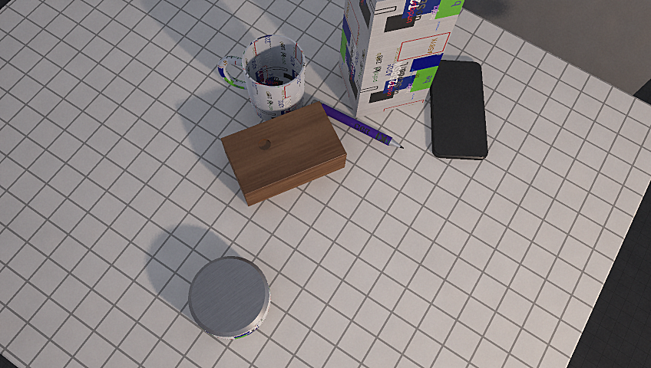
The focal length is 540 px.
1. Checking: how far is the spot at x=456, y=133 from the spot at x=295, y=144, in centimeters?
20.6 cm.
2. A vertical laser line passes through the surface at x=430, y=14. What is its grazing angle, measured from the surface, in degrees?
0 degrees.
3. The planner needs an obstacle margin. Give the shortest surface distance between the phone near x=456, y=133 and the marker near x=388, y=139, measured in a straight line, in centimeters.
3.6 cm.
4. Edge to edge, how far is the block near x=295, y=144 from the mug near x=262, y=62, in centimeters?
0.8 cm.
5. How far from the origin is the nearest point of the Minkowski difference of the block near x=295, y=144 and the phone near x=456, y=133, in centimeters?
11.2 cm.
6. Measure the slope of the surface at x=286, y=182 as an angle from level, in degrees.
90 degrees.
